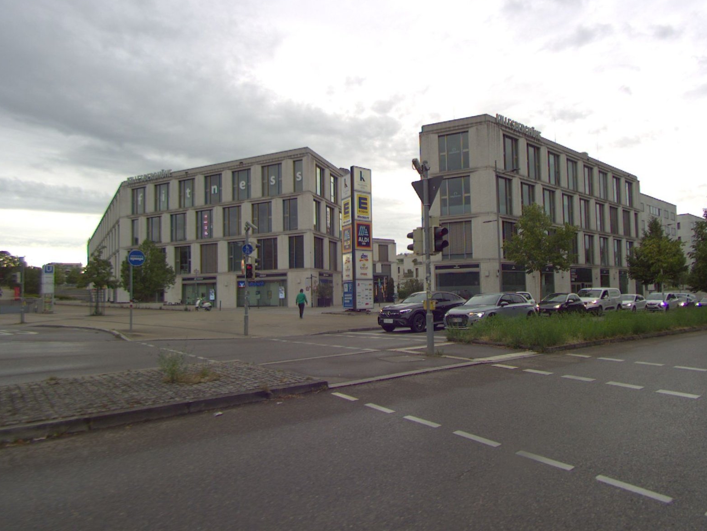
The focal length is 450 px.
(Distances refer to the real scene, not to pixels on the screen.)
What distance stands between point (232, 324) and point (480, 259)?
2672 centimetres

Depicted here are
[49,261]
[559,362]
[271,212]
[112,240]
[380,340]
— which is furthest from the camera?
[112,240]

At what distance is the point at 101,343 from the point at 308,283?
34470 mm

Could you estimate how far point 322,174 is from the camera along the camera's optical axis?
5216cm

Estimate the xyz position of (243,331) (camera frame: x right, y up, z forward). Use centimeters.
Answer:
(-408, -234, 1645)

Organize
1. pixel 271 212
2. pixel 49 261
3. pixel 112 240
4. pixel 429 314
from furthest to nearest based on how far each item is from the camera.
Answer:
pixel 112 240, pixel 271 212, pixel 49 261, pixel 429 314

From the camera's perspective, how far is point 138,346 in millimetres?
11092

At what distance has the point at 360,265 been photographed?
30.4 metres

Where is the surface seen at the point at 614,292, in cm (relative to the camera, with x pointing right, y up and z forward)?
(1793, -179, 3085)

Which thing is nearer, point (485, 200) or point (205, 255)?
point (485, 200)

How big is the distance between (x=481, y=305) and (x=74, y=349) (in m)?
12.1

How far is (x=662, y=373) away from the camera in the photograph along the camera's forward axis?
744 centimetres

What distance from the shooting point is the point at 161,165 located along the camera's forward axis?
5653cm

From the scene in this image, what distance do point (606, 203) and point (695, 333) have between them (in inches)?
1866

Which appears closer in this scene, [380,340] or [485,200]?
[380,340]

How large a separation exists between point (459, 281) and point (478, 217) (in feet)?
18.6

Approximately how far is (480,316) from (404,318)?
4189 mm

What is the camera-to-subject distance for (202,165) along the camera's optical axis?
2125 inches

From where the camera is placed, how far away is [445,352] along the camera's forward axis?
30.7ft

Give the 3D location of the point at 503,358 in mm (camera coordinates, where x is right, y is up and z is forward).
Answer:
(2949, -1749, 8789)

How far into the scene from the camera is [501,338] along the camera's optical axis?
453 inches

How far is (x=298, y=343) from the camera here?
11740mm

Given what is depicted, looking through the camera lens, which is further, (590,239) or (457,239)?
(590,239)
